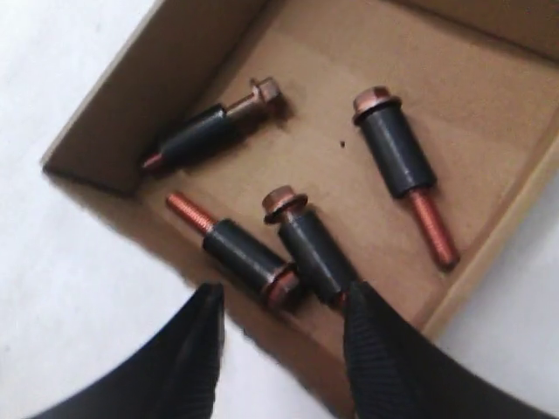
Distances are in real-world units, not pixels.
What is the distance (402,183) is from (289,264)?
51mm

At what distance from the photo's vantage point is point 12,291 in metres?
0.219

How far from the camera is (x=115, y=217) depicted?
165 mm

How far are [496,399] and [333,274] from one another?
0.093 metres

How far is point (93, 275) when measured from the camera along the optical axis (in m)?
0.206

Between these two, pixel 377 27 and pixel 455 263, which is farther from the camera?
pixel 377 27

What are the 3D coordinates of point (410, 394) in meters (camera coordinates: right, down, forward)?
(0.019, 0.030, 0.064)

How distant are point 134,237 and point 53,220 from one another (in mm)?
91

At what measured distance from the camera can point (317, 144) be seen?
0.602ft

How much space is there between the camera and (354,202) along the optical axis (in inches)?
6.85

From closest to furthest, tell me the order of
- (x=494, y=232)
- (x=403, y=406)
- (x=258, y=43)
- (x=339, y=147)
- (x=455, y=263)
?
(x=403, y=406)
(x=494, y=232)
(x=455, y=263)
(x=339, y=147)
(x=258, y=43)

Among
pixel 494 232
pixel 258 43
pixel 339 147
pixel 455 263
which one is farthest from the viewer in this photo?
pixel 258 43

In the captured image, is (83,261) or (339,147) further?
(83,261)

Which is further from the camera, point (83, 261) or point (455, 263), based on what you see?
point (83, 261)

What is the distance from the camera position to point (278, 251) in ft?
0.581

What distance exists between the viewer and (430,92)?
0.171m

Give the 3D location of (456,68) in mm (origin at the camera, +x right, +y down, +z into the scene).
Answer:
(67, -48, 169)

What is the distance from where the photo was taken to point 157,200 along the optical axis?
20.0 cm

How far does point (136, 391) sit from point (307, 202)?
113 mm

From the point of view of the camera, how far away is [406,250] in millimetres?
165

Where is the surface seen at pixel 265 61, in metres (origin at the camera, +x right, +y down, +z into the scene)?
(-0.009, -0.060, 0.198)

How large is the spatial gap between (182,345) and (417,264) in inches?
4.28

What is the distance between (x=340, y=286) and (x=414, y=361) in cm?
7.9
